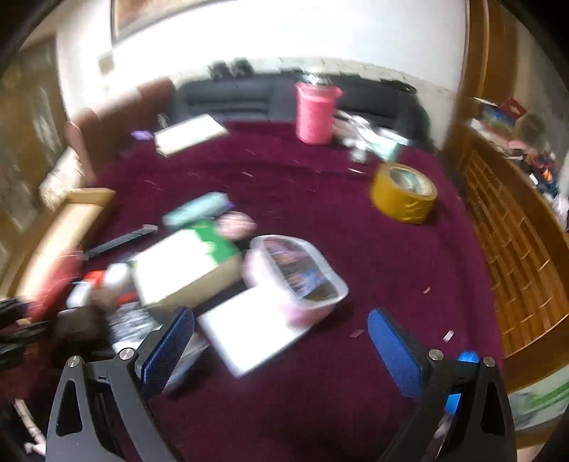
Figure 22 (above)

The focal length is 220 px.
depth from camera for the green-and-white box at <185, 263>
20.9 cm
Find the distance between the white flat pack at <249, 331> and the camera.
19.2 cm
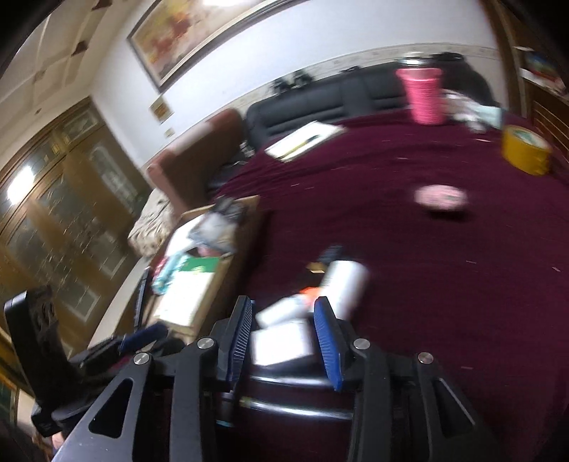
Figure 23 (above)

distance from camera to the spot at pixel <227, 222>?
29.5 cm
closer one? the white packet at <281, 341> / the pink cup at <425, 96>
the white packet
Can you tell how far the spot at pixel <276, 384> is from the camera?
17.9 cm
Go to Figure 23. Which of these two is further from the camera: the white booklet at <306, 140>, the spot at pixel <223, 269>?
the white booklet at <306, 140>
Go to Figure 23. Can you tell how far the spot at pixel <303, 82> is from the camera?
126.4 cm
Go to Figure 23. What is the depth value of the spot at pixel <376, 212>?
27.7 cm
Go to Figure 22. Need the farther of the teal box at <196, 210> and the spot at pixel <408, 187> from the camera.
the spot at pixel <408, 187>
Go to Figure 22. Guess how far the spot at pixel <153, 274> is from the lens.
19.9 cm
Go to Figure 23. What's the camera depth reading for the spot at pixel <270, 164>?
56.1 cm
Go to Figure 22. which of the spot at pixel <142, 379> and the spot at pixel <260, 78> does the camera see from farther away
the spot at pixel <260, 78>
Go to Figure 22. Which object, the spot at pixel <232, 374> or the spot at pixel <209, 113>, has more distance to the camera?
the spot at pixel <209, 113>
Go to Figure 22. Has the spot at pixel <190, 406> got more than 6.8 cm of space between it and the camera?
yes
